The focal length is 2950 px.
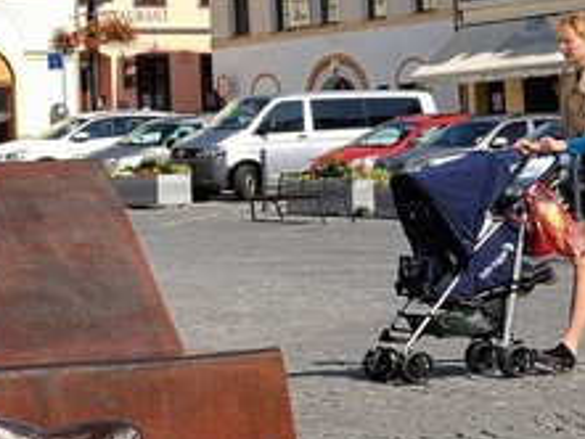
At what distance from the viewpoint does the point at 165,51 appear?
262ft

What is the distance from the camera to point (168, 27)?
261 ft

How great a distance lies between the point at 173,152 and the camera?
45.2m

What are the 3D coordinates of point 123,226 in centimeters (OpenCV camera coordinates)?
(-35, 1, 606)

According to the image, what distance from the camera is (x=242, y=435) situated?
17.3ft

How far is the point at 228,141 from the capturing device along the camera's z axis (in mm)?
44836

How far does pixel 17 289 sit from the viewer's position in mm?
5707

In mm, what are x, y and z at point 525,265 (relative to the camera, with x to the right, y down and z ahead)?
(1123, 225, 14312)

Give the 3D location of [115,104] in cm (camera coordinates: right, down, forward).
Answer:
(-473, -306, 7865)

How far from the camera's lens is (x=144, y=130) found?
50581 mm

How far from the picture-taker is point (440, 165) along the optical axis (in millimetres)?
13930

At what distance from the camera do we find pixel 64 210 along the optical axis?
19.7 ft
